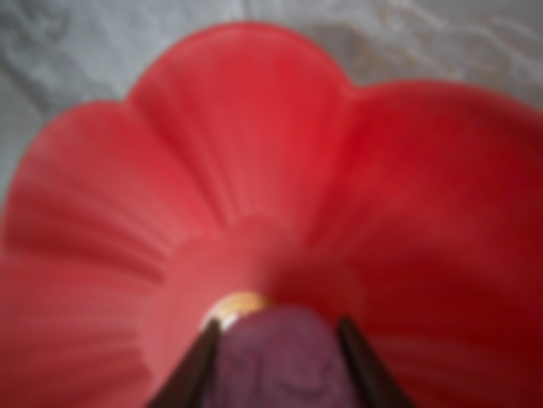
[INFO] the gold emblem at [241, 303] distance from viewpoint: 122 mm.
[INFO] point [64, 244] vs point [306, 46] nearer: Point [306, 46].
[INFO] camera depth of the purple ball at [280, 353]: 70 mm.
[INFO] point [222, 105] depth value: 93 mm.
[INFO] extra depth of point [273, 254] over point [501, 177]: 61 mm.
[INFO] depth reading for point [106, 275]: 127 mm.
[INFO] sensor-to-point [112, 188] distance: 115 mm.
